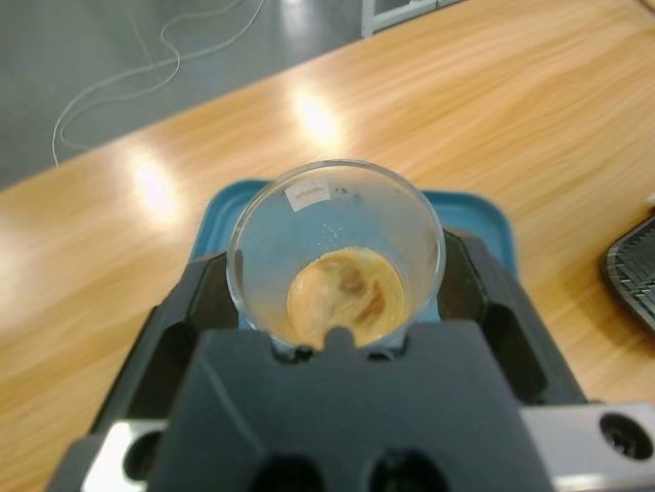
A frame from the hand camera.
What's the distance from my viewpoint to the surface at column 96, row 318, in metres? 0.226
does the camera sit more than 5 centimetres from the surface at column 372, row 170 Yes
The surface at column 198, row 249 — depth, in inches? 9.3
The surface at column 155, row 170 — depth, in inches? 11.1
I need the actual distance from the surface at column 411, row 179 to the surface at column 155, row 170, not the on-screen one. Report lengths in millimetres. 235
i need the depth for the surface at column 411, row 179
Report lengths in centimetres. 26.4
